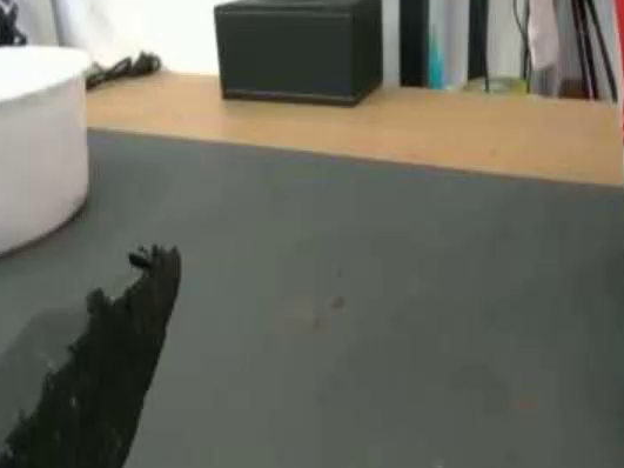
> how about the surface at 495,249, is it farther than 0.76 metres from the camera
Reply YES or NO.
NO
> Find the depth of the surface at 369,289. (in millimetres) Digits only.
397
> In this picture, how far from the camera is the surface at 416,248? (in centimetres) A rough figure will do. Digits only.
44
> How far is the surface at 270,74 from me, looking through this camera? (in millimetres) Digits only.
798
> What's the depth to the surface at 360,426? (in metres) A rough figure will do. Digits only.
0.29
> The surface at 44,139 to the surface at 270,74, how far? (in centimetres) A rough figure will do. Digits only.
38
